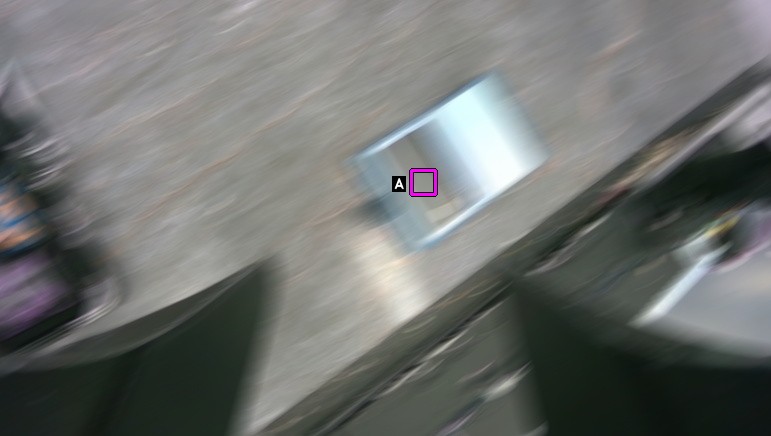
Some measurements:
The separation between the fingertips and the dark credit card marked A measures 20.7 cm.
